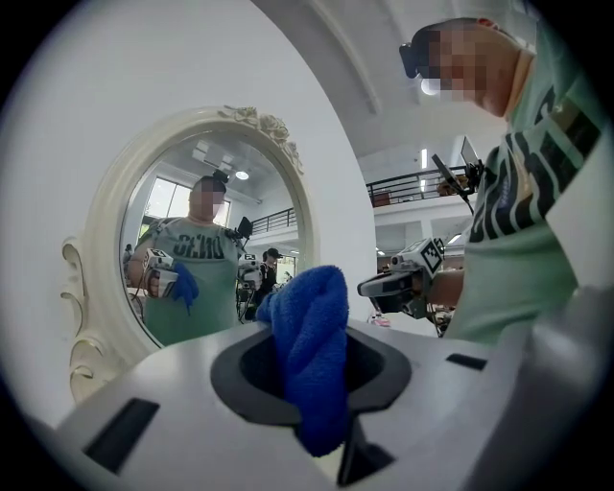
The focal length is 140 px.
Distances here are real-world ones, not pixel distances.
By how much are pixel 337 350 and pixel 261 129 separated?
1.526ft

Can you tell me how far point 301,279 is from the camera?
0.091 m

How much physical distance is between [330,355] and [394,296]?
9.73 inches

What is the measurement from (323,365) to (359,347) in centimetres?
2.2

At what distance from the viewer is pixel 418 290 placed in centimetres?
22.1

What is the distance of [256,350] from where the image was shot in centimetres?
6.5

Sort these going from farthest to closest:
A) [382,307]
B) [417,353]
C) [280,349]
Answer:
[382,307]
[280,349]
[417,353]

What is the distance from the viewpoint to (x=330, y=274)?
0.309ft

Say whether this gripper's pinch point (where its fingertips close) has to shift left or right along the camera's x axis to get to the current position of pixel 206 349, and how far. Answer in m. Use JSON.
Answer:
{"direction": "left", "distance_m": 0.056}

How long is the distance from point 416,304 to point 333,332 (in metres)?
0.248

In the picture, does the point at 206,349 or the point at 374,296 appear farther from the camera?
the point at 374,296

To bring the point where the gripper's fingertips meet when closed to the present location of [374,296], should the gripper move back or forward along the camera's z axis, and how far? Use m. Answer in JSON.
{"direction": "forward", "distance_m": 0.142}

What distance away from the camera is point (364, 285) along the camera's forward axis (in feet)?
0.848

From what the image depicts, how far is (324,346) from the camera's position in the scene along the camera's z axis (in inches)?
2.77

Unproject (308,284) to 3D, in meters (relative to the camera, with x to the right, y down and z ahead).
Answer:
(0.001, 0.024, 0.088)

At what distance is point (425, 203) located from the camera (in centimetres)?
273.3

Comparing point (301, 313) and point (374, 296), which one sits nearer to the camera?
point (301, 313)

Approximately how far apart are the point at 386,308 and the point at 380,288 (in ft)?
0.193

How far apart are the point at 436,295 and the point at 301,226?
0.420m

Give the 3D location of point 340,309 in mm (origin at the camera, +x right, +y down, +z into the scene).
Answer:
(20, 38, 82)

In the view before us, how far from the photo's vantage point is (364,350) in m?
0.065

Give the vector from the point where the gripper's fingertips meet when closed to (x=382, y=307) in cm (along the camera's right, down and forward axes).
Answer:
(14.5, 7.1, 15.2)

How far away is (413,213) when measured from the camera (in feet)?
9.514

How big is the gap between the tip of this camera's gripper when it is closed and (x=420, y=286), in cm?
22.8

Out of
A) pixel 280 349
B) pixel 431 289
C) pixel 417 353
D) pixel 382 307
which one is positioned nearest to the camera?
pixel 417 353

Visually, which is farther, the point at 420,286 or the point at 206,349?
the point at 420,286

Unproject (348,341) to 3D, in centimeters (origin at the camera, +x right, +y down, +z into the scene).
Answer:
(2.5, 5.8, 7.6)
